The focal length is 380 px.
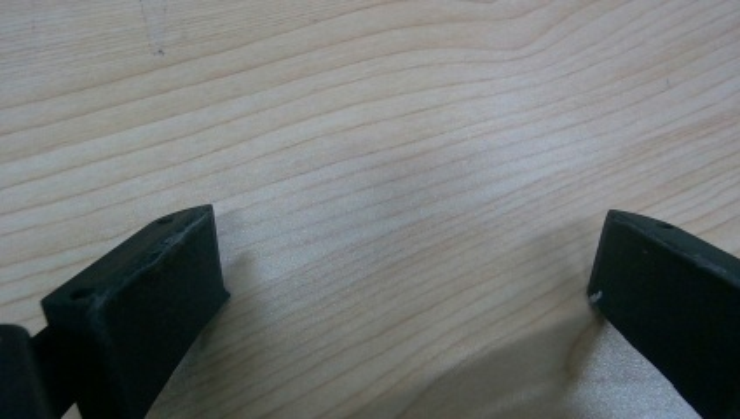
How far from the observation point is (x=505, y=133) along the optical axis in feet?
0.42

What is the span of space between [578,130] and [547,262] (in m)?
0.05

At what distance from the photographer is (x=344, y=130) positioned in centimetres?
12.8

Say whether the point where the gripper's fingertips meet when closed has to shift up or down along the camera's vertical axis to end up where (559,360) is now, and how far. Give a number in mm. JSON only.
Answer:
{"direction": "down", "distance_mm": 34}

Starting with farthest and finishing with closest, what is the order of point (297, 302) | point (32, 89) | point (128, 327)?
1. point (32, 89)
2. point (297, 302)
3. point (128, 327)

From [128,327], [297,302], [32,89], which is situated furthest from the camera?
[32,89]

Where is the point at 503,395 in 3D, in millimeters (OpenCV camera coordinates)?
(35, 49, 100)

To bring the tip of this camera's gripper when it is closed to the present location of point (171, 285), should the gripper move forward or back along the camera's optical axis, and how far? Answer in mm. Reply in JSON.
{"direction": "back", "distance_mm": 42}

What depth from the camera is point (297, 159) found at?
123 mm

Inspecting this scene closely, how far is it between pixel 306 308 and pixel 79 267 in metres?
0.07

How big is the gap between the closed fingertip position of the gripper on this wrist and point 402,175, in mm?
20

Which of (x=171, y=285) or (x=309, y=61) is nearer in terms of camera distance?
(x=171, y=285)

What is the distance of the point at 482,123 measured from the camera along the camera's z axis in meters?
0.13

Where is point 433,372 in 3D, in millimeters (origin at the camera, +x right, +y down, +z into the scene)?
(17, 44, 101)

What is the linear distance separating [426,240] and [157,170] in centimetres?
8.8

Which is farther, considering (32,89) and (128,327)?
(32,89)

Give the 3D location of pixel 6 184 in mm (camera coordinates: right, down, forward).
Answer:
(-113, -8, 117)

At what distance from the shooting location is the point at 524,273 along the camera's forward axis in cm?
11.2

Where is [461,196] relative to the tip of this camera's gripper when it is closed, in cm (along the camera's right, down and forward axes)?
(1.9, -1.2, 0.5)

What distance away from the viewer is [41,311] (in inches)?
4.10

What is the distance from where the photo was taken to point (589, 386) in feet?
0.33

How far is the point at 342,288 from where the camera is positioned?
4.29 inches

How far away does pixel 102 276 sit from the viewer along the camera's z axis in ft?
0.20

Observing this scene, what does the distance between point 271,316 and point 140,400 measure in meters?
0.04

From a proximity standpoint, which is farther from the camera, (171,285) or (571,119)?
(571,119)

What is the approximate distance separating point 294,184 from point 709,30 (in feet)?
0.58

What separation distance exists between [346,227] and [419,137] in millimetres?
40
